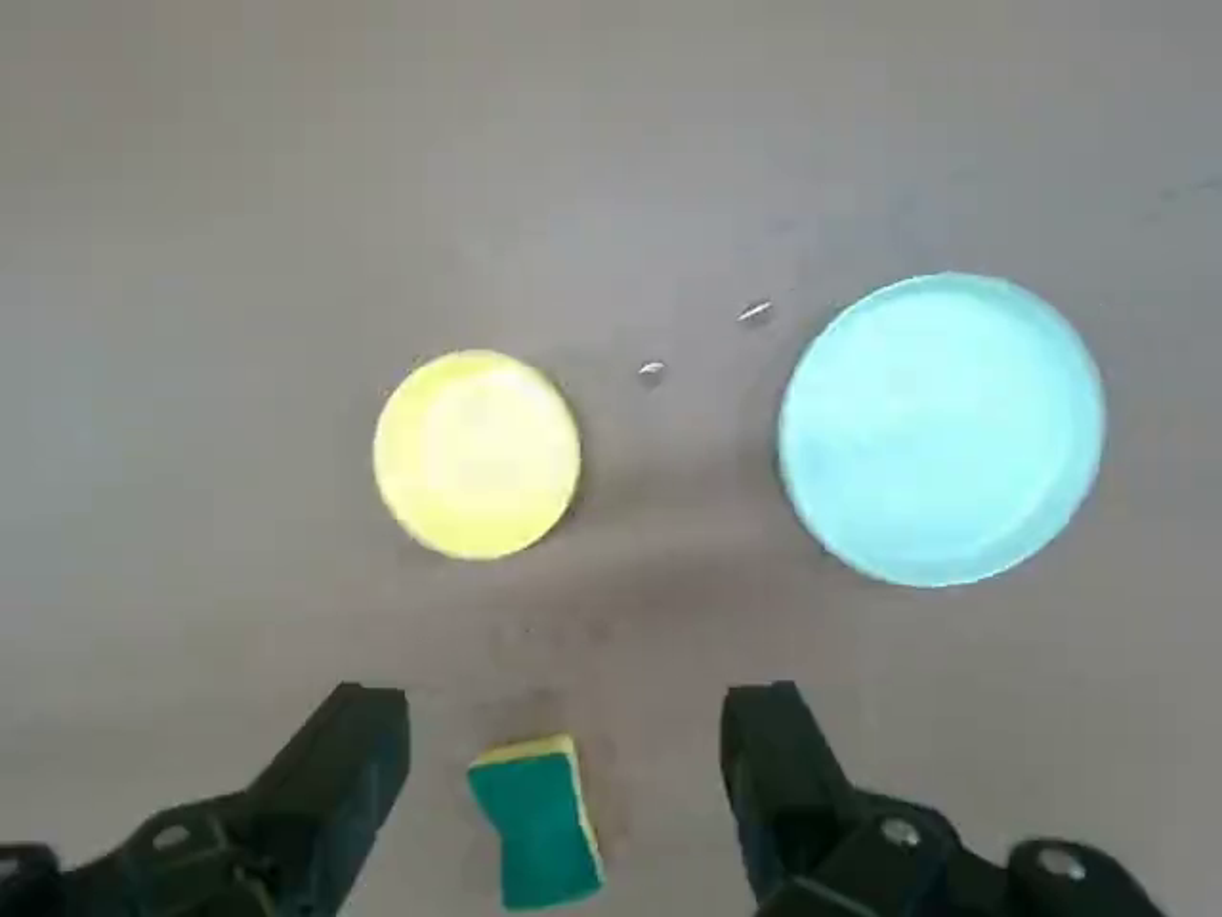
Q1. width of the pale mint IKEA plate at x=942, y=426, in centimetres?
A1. approximately 18.6 cm

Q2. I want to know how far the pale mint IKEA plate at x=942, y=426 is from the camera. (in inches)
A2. approximately 17.6 in

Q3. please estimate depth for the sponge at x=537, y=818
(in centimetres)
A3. approximately 47.0 cm

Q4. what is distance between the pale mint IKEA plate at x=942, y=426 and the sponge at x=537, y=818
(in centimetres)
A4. approximately 35.2 cm

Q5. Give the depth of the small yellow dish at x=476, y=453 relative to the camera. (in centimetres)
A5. approximately 46.4 cm

